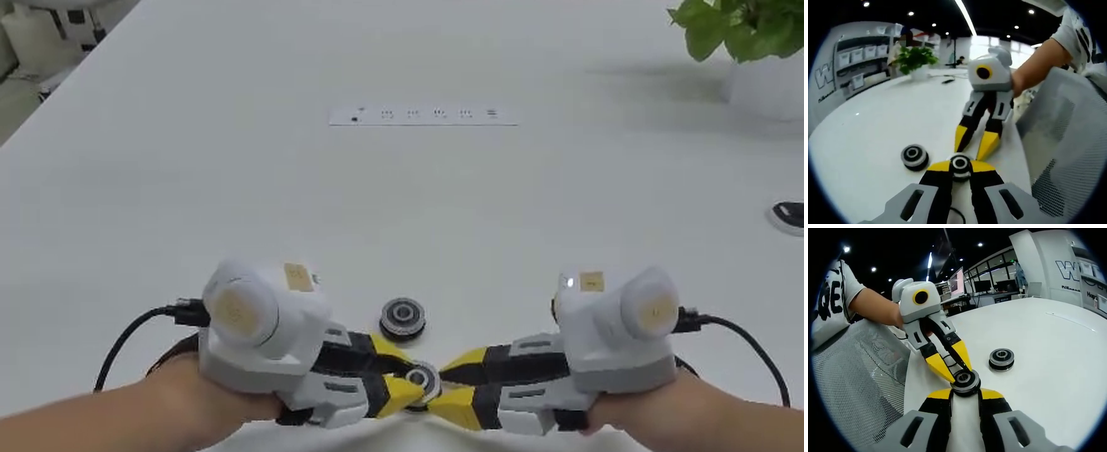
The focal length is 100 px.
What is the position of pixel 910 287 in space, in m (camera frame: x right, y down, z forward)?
(-0.081, -0.085, 0.123)

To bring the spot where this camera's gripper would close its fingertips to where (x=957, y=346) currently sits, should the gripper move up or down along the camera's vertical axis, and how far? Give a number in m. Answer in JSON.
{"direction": "up", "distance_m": 0.055}

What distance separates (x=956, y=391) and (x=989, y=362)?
0.074 m

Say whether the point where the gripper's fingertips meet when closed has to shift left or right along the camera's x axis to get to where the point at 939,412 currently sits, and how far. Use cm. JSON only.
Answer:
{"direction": "left", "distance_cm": 2.2}

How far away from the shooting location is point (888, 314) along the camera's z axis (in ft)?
0.688

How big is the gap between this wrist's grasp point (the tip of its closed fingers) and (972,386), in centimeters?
1.5

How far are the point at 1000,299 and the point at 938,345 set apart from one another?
2.069 meters

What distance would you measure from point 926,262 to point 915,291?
3781 mm

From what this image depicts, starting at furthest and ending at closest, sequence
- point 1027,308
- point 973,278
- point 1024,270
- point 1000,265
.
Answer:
point 973,278 → point 1000,265 → point 1024,270 → point 1027,308

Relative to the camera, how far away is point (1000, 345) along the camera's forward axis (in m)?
0.210

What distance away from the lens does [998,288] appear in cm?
244.2

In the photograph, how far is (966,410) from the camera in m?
0.102

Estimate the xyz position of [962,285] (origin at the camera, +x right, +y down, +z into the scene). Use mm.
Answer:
(10, -433, 673)

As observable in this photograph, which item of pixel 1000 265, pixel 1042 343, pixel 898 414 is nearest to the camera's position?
pixel 898 414

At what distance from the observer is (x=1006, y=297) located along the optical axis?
6.153ft

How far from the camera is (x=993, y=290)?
6.991 feet

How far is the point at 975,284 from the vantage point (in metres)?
2.198

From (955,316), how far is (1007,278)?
346.4cm

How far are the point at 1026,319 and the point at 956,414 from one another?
0.369 m

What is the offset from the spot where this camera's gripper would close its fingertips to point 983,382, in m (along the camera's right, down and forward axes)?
(0.028, -0.002, 0.011)

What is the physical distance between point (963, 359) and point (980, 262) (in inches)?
179.92

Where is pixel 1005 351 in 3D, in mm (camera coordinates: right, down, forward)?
(74, 15, 153)

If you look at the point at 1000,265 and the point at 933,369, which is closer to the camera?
the point at 933,369

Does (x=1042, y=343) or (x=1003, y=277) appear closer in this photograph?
(x=1042, y=343)

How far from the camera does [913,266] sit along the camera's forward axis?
2.438 metres

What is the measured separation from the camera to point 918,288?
127mm
